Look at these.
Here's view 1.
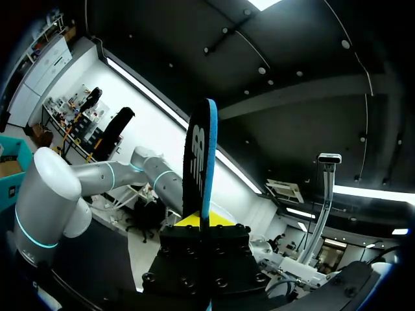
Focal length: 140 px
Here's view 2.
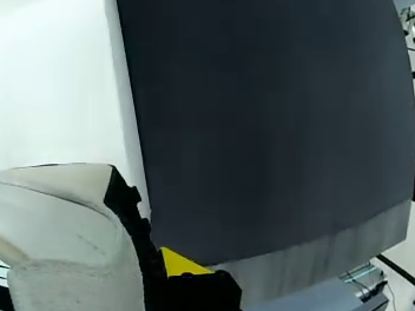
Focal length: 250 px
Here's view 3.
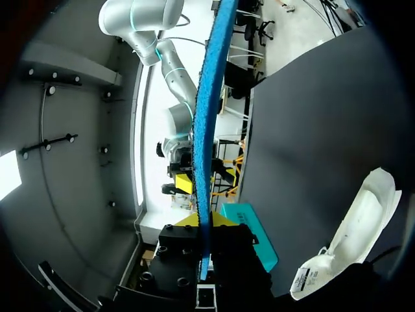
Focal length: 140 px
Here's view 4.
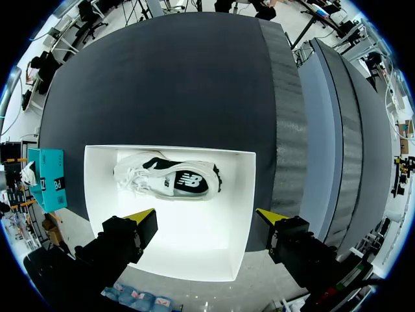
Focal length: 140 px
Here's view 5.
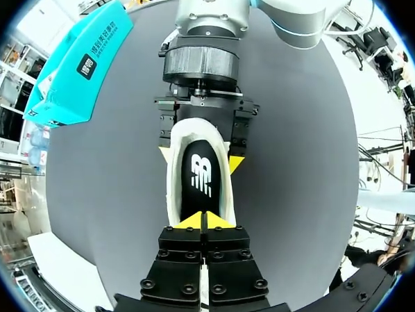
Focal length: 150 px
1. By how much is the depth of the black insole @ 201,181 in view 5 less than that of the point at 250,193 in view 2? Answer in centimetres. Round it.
18cm
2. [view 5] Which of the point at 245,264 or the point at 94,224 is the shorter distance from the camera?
The point at 245,264
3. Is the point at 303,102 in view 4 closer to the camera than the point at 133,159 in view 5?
No
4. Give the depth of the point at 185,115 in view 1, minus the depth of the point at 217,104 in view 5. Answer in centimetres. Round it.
283cm
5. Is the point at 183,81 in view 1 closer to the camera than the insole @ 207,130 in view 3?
No
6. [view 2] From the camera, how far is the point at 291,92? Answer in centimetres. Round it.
38cm
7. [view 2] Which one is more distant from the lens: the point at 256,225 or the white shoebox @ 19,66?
The point at 256,225
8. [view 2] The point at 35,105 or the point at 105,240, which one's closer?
The point at 105,240
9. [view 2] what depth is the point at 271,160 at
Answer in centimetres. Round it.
39cm
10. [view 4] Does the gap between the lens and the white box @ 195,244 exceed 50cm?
No
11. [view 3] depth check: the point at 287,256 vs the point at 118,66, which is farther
The point at 118,66
